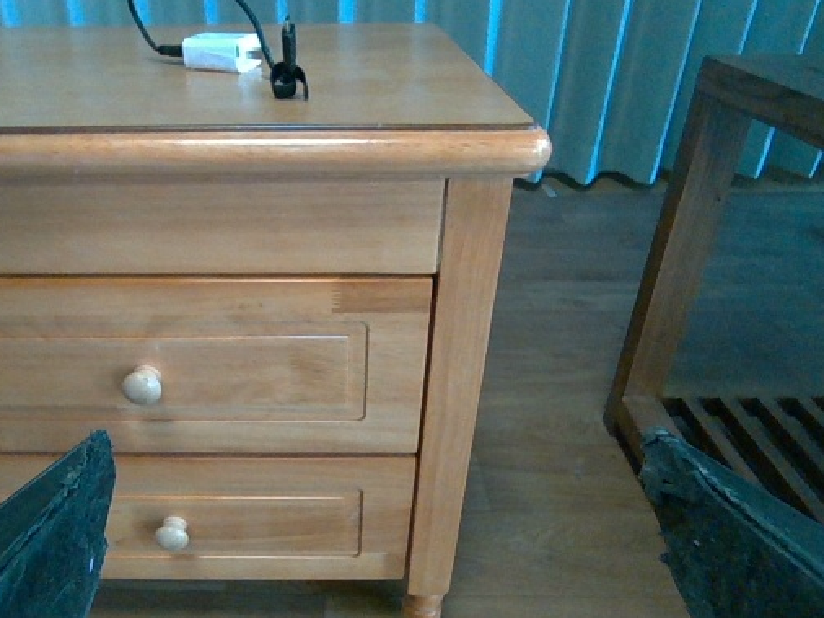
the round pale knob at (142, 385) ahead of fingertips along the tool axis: 257 mm
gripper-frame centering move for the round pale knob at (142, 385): 120 mm left, 183 mm down
